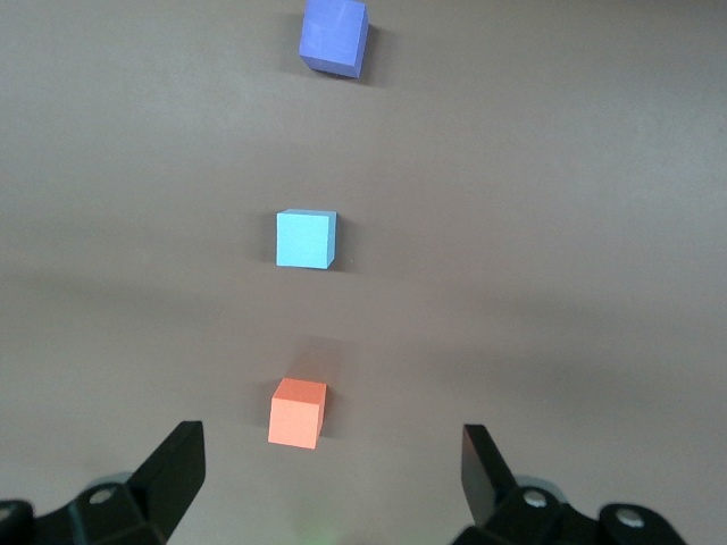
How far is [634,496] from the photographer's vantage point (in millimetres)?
611

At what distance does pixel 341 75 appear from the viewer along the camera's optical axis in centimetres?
51.3

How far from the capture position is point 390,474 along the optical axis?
2.055 ft

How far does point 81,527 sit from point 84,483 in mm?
715

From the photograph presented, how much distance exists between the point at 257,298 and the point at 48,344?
1.024ft

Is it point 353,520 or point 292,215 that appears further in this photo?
point 353,520

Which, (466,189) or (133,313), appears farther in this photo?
(133,313)

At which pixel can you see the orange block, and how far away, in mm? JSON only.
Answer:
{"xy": [298, 413], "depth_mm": 554}

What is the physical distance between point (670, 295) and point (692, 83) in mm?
249

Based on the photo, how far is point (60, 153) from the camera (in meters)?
0.55

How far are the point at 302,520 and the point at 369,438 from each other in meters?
0.17

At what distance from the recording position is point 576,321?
56.1 cm

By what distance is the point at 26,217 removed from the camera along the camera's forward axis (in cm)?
57.2

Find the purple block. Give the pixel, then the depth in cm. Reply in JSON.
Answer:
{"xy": [335, 35], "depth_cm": 44.9}

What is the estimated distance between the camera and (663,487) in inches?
23.82

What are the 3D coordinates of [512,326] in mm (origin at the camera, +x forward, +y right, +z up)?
(567, 189, -67)

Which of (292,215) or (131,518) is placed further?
(292,215)

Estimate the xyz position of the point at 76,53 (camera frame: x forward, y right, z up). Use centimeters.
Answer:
(52.4, -34.8, 26.5)

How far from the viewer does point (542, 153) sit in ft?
1.70

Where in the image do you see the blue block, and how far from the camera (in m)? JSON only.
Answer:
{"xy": [304, 240], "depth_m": 0.493}
